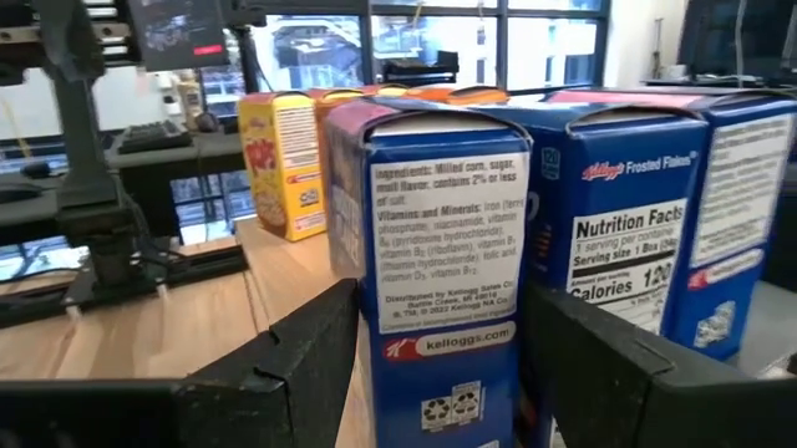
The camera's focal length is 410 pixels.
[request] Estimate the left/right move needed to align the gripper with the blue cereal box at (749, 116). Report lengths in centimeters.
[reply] 8.1 centimetres to the right.
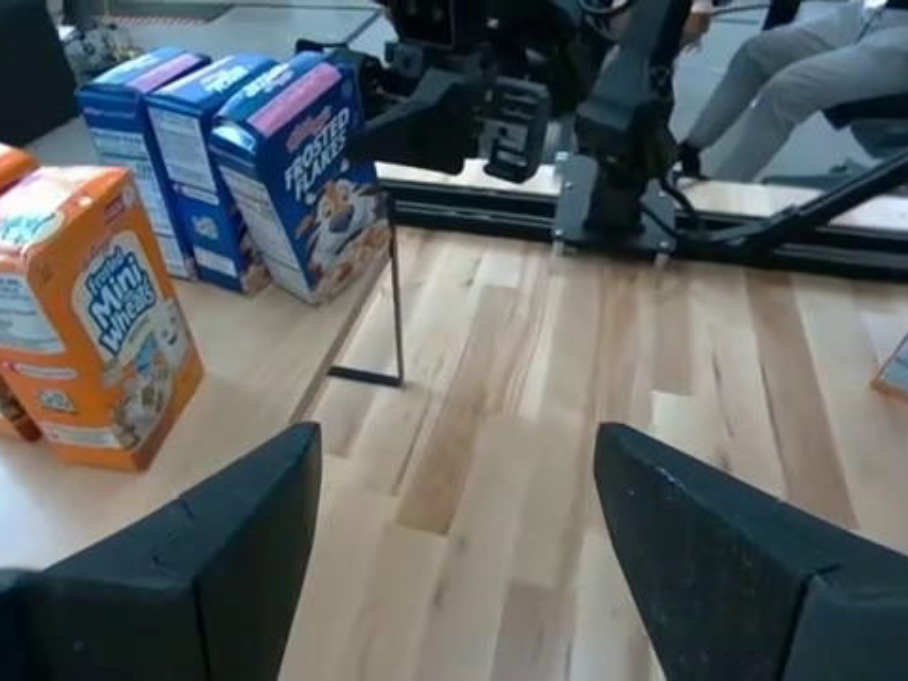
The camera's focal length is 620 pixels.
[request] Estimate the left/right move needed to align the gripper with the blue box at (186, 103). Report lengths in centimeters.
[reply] 12.5 centimetres to the left.
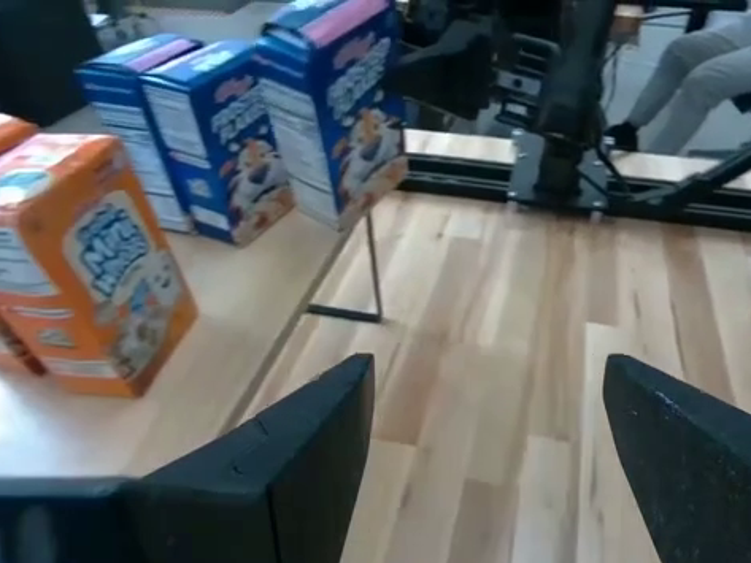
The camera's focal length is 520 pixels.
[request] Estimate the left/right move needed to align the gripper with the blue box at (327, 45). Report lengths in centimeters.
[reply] 7.0 centimetres to the left.
